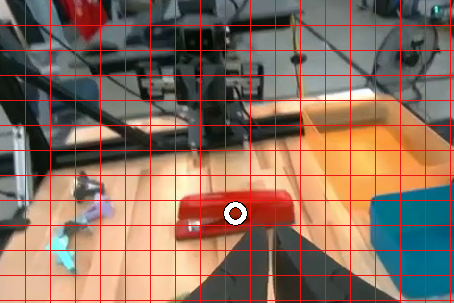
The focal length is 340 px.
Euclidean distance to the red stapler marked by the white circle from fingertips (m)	0.393
